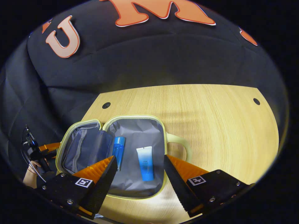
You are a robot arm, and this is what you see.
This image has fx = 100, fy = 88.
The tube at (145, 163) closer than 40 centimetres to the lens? Yes
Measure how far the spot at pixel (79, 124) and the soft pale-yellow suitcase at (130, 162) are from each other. 30.4 centimetres
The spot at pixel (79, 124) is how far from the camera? 37.8 centimetres
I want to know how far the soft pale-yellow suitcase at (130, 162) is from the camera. 27.4 centimetres
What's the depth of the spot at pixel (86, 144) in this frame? 32.4 centimetres
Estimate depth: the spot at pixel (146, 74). 46.2 centimetres
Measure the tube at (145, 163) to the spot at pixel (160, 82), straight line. 43.4 centimetres
